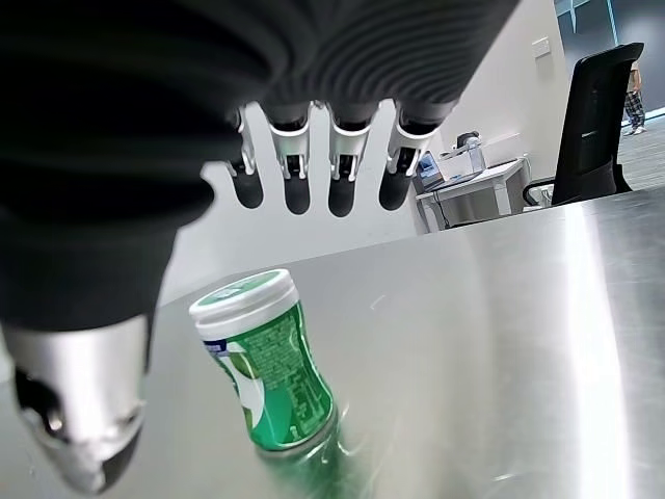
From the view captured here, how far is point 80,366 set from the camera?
0.198 ft

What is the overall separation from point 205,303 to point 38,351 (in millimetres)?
133

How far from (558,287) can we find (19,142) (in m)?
0.347

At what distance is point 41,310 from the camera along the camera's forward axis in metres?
0.054

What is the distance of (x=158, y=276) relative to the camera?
6.5 cm

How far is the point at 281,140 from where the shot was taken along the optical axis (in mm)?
158

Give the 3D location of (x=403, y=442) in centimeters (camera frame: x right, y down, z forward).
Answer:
(5.0, 10.2, 19.0)

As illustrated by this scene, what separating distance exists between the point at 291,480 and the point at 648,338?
9.06 inches

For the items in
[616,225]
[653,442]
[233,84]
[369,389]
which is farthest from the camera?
[616,225]

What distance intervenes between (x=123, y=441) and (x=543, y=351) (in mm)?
243

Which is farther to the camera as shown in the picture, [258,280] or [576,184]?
[576,184]

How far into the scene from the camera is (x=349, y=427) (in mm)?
215

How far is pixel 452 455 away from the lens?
0.566 feet

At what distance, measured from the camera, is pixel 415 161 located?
166mm

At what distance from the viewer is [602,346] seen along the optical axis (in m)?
0.205

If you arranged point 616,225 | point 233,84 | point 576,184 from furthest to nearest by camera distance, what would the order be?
point 576,184 > point 616,225 > point 233,84

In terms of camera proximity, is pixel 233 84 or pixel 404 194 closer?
pixel 233 84

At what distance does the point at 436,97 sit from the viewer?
8.9 centimetres

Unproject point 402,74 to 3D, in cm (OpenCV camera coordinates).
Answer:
(1.9, -4.3, 7.5)

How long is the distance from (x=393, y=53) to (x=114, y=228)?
6.3 cm

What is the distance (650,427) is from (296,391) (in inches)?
6.82

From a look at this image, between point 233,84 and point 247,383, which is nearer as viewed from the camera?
point 233,84

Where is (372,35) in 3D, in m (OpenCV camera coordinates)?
(0.011, -0.044, 0.063)
